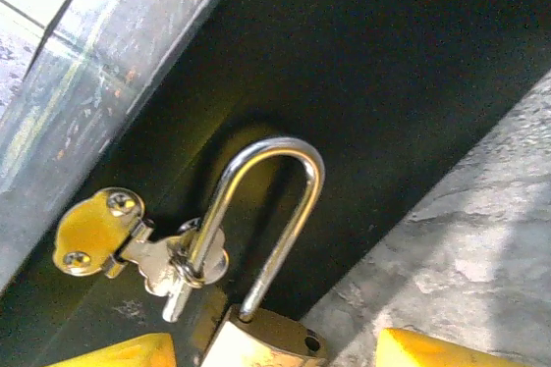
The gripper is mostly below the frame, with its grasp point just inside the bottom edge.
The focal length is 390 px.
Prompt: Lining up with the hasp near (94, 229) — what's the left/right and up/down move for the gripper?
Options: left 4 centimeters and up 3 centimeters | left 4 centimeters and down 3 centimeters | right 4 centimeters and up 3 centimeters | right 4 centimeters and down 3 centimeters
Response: left 4 centimeters and up 3 centimeters

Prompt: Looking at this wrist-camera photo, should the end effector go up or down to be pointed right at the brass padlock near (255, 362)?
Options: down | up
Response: down

